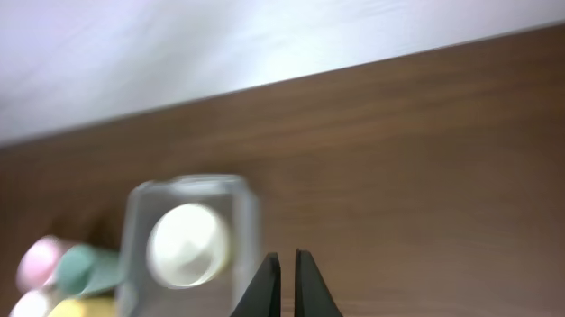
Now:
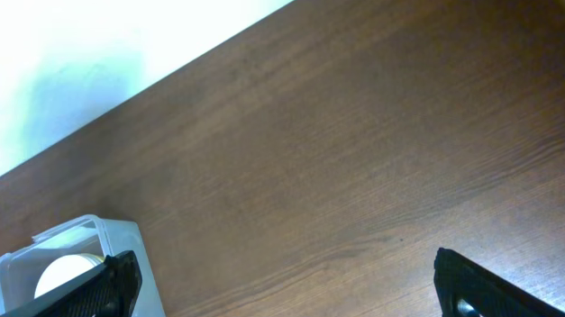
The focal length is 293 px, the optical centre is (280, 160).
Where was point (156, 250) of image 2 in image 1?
[269, 231]
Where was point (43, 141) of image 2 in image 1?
[196, 93]
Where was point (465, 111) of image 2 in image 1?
out of view
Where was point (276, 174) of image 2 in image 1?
[418, 204]
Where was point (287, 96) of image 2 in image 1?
[453, 132]
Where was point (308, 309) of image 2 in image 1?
out of view
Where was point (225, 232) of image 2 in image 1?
[346, 241]
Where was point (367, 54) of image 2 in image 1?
[561, 117]
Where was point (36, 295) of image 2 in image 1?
[160, 228]
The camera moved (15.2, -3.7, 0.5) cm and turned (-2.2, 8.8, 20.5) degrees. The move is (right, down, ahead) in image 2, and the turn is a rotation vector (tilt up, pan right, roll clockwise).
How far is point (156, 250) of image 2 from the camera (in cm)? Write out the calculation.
Match in image 1: (269, 231)
Lens distortion: small
Corrected for the turn = (269, 231) rotated by (2.2, -8.8, -20.5) degrees = (248, 227)
Shift in x = 248 - 156 = 92 px
Pixels from centre = 248 - 280 = -32 px
Depth = (focal length * move right - pixels from centre * move ahead) / shift = (293 * 15.2 - (-32) * 0.5) / 92 = (4453.6 - (-16)) / 92 = 4469.6 / 92 = 48.6 cm
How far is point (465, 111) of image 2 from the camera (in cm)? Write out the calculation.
Match in image 1: out of view, so can't triangulate
Depth: about 41.9 cm
